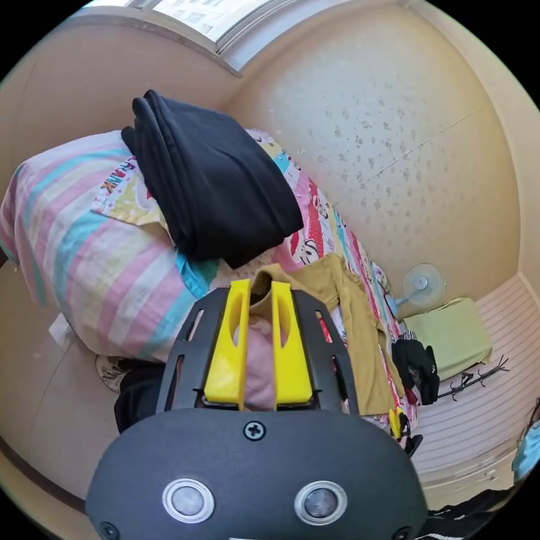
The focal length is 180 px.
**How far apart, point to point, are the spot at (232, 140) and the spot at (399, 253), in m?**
Approx. 2.23 meters.

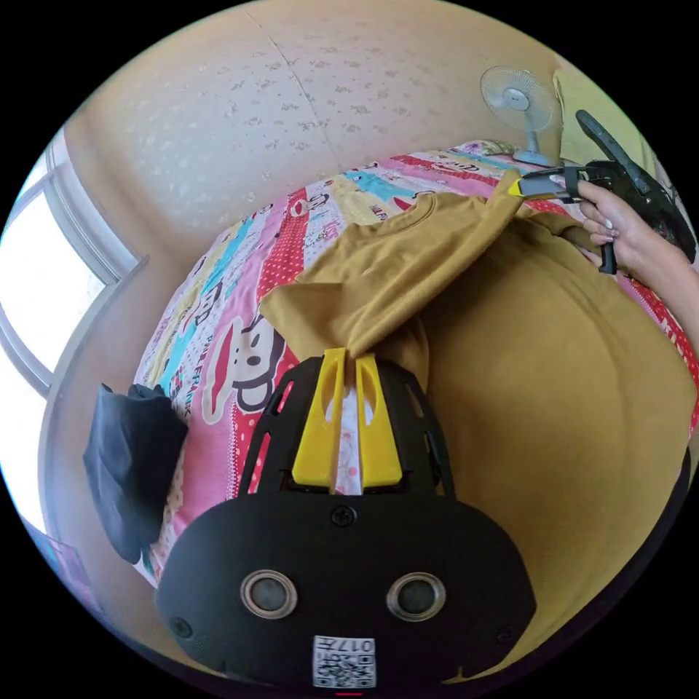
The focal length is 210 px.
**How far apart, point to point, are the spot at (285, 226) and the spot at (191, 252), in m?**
Approx. 1.20 meters.

